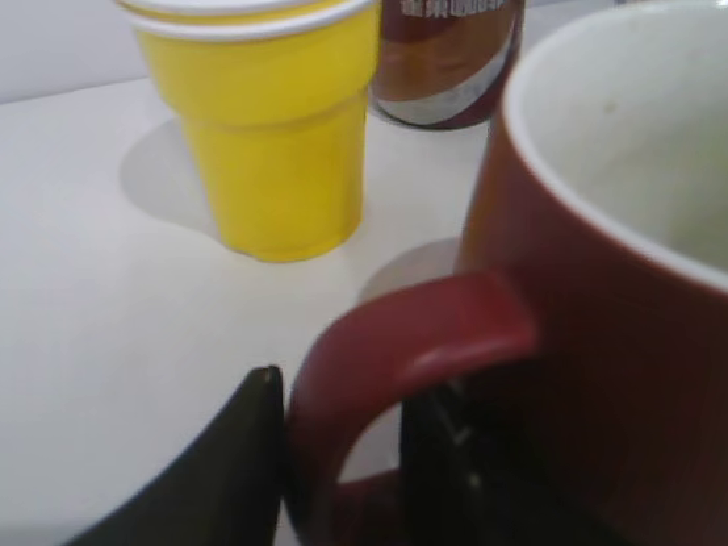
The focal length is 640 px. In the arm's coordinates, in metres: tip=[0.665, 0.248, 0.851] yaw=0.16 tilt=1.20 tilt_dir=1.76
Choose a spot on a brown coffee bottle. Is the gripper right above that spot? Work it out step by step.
Brown coffee bottle: at (451, 33)
Spot straight below the gripper: (346, 503)
Gap right in the image ≈ 0.038 m
Gap up in the image ≈ 0.142 m
Image right, in the arm's axes = (cos(yaw), sin(yaw)) = (cos(0.16), sin(0.16)) = (0.987, 0.159)
Image up, in the arm's axes = (-sin(yaw), cos(yaw)) = (-0.159, 0.987)
Move = gap right × image right + gap up × image up = 0.038 × (0.987, 0.159) + 0.142 × (-0.159, 0.987) = (0.015, 0.146) m
Target = tip + move = (0.665, 0.248) + (0.015, 0.146) = (0.680, 0.394) m
Length of the move = √(0.015² + 0.146²) = 0.147 m
Lined up (within 0.02 m)? 0.147 ≥ 0.02, so no
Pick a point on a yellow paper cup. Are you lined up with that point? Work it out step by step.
Yellow paper cup: at (254, 105)
Spot straight below the gripper: (346, 503)
Gap right in the image ≈ -0.018 m
Gap up in the image ≈ 0.069 m
Image right, in the arm's axes = (cos(yaw), sin(yaw)) = (cos(0.16), sin(0.16)) = (0.987, 0.159)
Image up, in the arm's axes = (-sin(yaw), cos(yaw)) = (-0.159, 0.987)
Move = gap right × image right + gap up × image up = -0.018 × (0.987, 0.159) + 0.069 × (-0.159, 0.987) = (-0.029, 0.065) m
Target = tip + move = (0.665, 0.248) + (-0.029, 0.065) = (0.636, 0.313) m
Length of the move = √((-0.029)² + 0.065²) = 0.071 m
Lined up (within 0.02 m)? 0.071 ≥ 0.02, so no
